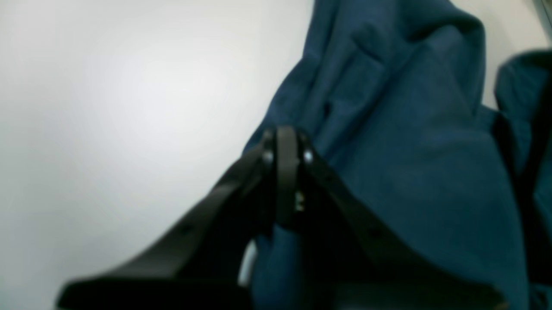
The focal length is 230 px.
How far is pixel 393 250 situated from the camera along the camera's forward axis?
0.058m

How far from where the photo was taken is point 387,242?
0.061 metres

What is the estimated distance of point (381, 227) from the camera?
67 mm

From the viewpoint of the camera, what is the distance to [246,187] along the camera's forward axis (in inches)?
3.32

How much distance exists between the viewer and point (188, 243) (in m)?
0.057

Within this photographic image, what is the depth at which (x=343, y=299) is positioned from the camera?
0.131 feet

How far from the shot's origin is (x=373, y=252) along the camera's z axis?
0.058 meters

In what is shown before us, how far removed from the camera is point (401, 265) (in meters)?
0.054
